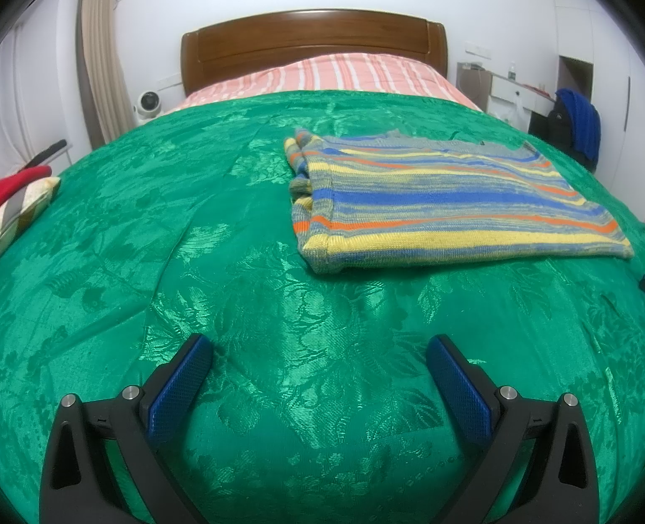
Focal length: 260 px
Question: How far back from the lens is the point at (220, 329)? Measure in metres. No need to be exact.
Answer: 0.10

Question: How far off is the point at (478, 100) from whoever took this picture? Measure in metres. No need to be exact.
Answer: 1.26

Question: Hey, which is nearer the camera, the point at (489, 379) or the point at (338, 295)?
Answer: point at (489, 379)

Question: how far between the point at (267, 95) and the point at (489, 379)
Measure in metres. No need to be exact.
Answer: 1.00

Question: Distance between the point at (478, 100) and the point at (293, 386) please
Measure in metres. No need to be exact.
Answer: 1.95

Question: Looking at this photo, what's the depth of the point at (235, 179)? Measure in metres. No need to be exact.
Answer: 0.21

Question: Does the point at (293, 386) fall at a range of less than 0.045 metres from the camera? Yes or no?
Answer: no

